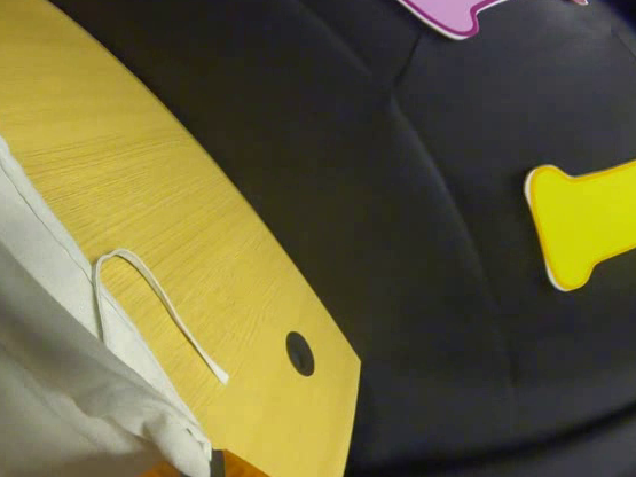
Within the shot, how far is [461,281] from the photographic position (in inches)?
19.22

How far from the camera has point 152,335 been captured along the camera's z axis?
0.760 feet

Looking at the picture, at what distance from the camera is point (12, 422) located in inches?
3.97

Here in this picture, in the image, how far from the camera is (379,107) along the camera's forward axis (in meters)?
0.416

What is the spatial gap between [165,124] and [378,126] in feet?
0.904

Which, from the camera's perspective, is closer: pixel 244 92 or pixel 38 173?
pixel 38 173

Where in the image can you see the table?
(97,138)

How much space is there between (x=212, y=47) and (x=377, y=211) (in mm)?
325

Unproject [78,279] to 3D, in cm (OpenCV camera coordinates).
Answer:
(-14.8, 2.6, 19.2)

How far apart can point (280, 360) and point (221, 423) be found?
0.129 metres

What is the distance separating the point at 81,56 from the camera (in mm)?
379

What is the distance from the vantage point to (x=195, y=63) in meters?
0.439

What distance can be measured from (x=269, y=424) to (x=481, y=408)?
1.460 feet

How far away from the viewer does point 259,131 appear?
46.9cm

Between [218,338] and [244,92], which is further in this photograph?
[244,92]

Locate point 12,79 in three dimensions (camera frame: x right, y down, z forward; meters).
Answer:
(-0.274, -0.203, 0.241)

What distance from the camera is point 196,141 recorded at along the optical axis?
0.495m

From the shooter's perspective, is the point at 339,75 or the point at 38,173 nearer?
the point at 38,173

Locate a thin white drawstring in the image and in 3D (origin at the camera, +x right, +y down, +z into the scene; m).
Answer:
(177, 319), at (-0.107, 0.070, 0.259)
